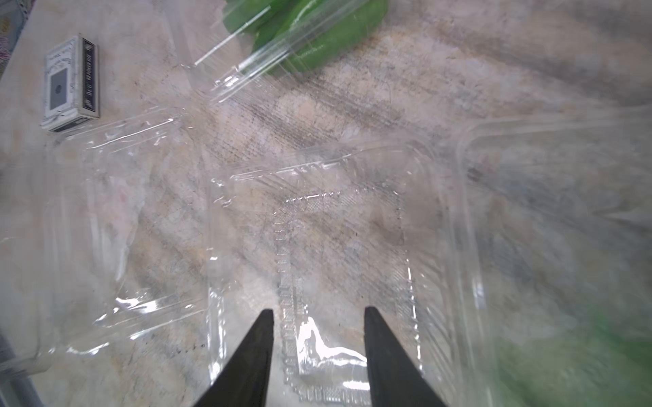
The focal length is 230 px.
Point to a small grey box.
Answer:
(70, 82)

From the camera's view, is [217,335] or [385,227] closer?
[385,227]

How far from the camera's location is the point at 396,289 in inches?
6.17

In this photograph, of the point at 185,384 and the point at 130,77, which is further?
the point at 130,77

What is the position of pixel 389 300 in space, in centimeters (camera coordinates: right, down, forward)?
(4.9, 6.8, 15.7)

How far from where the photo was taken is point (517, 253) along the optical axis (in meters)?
0.140

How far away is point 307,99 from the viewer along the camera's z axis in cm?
19.1

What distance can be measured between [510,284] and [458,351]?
0.164 feet

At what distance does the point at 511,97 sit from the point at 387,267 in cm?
13.3

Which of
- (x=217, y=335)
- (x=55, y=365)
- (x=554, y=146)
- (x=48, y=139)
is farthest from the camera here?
(x=48, y=139)

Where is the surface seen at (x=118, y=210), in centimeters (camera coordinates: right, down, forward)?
(-21.0, 1.5, 23.9)

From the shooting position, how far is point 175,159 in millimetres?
224

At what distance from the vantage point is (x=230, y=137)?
0.208 meters

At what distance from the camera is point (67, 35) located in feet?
0.976

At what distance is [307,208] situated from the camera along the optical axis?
0.181 m

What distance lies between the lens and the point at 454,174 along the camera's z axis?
15.4 cm

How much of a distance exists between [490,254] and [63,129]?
17.45 inches

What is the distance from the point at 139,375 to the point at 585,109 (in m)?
0.392
